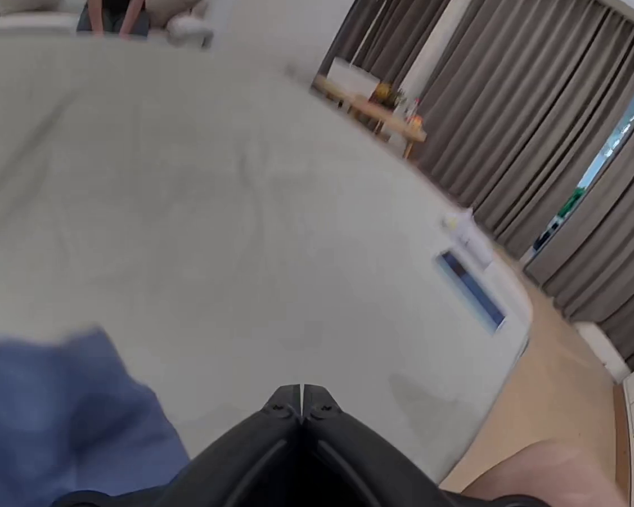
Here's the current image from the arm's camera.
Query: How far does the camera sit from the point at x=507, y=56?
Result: Around 222.2 cm.
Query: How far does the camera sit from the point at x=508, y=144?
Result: Around 243.7 cm.
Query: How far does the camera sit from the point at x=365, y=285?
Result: Around 33.9 cm.
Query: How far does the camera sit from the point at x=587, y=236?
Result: Around 214.1 cm.
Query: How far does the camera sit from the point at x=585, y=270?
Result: Around 222.6 cm.
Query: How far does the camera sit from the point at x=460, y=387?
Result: Around 29.9 cm.
